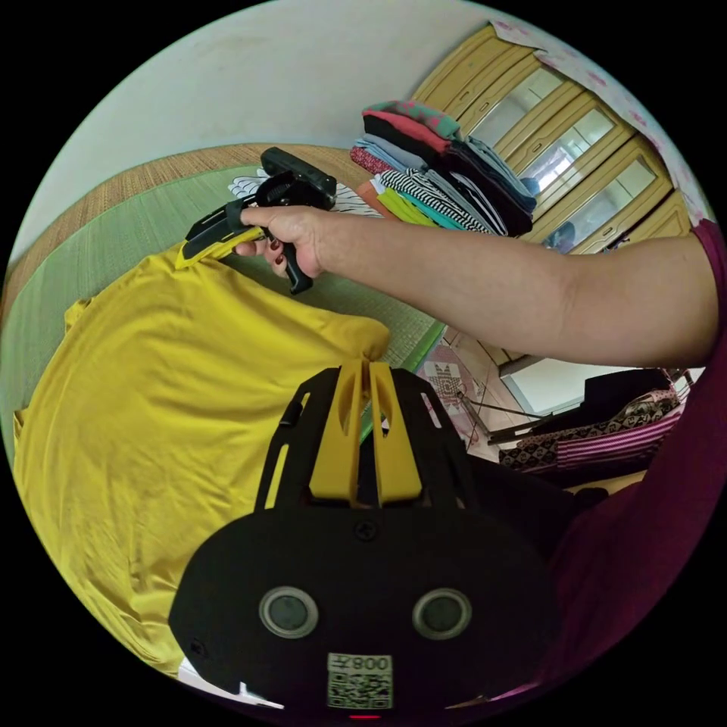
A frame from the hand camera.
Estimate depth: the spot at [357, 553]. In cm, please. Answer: 4.2 cm or so.
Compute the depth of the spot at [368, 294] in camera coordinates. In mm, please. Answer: 300 mm, roughly.
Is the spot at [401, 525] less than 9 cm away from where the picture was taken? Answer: Yes
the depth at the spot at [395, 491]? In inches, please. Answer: 2.4 in or so.
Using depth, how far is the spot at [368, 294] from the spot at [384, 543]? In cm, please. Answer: Close to 29.9 cm.
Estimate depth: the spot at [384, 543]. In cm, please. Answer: Looks like 4.4 cm.
